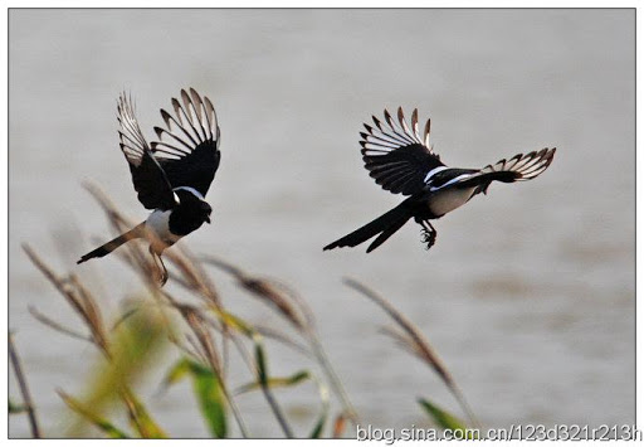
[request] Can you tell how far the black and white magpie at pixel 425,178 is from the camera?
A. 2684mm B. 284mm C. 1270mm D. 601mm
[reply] A
